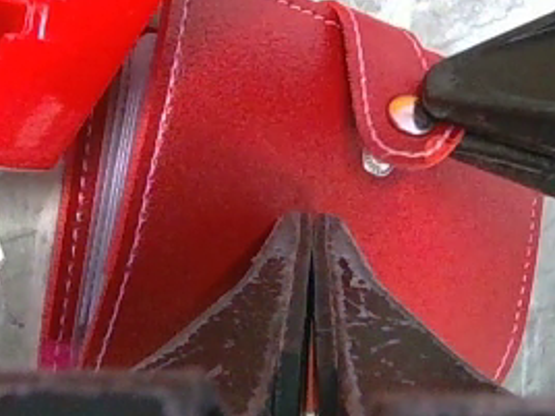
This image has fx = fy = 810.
Query: Depth to the wallet at <282, 172>, please.
Result: The camera is 148 millimetres from the wallet at <282, 172>.
Query: Does the camera see the spot at <481, 234> from a shorter distance than the spot at <139, 121>? (yes/no)
Result: No
Query: If I'm looking through this camera, how far away is the spot at <431, 276>?
Result: The spot at <431, 276> sits about 171 millimetres away.
Query: How far does the wallet at <282, 172> sit from the spot at <108, 7>?
Result: Estimated: 63 millimetres.
Query: the depth at the spot at <152, 112>?
Result: That's 133 millimetres.
Query: Looking at this photo, is the spot at <377, 174> or the spot at <361, 379> farther from where the picture was taken?
Result: The spot at <377, 174>, it's more distant.
Query: Say the depth of the spot at <108, 7>.
Result: Maybe 91 millimetres.
